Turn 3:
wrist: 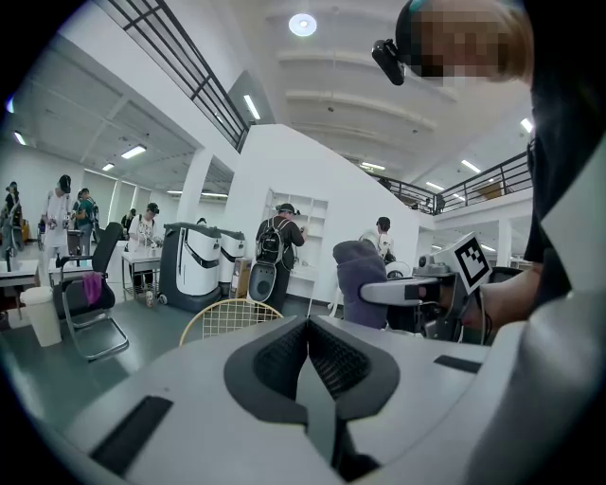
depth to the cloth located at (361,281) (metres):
0.2
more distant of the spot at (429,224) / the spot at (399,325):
spot at (429,224)
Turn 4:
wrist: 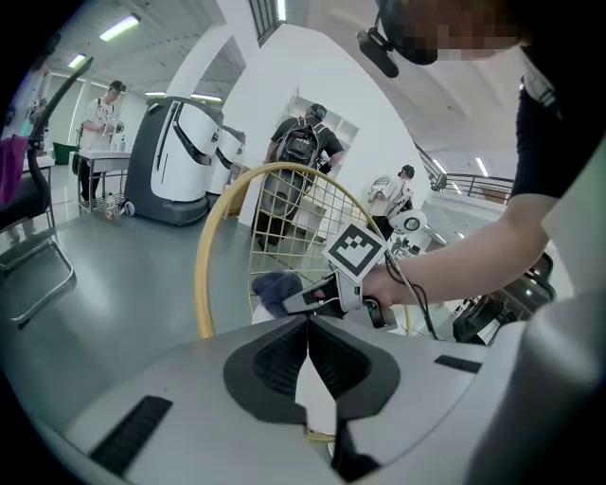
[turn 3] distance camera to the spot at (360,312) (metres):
0.2
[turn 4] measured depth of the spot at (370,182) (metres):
2.0
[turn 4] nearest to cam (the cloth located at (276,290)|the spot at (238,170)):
cloth located at (276,290)
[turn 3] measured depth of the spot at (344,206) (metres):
2.4
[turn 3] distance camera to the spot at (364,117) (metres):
3.8
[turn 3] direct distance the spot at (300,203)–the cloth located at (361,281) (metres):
2.4
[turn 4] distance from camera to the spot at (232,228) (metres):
1.5
